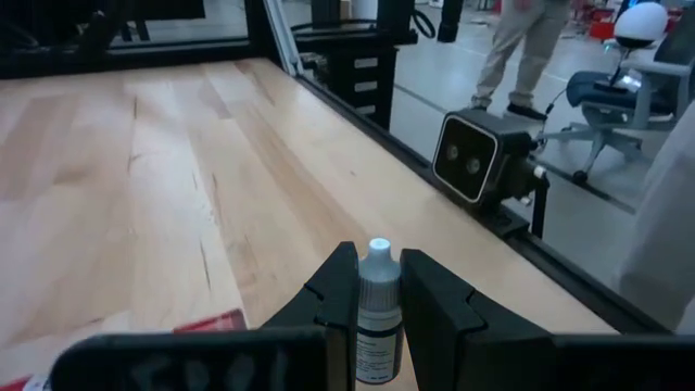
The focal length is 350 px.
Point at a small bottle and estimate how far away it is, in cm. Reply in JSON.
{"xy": [380, 322], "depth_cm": 9.8}
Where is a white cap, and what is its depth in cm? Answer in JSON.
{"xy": [380, 269], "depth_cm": 9.7}
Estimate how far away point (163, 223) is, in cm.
20.2
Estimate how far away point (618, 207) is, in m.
1.664
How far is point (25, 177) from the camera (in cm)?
23.7
